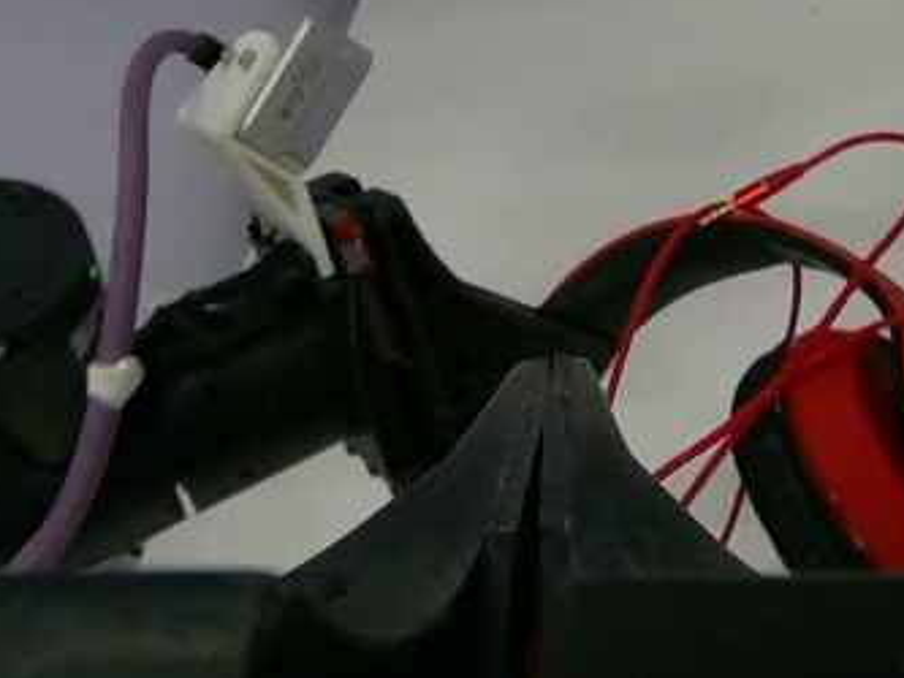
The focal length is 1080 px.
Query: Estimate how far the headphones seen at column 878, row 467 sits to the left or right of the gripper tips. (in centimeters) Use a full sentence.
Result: The arm's lateral step to align the jaws with the headphones seen at column 878, row 467 is 7.6 cm to the right.
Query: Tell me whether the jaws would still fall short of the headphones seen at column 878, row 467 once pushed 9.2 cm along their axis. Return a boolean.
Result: False
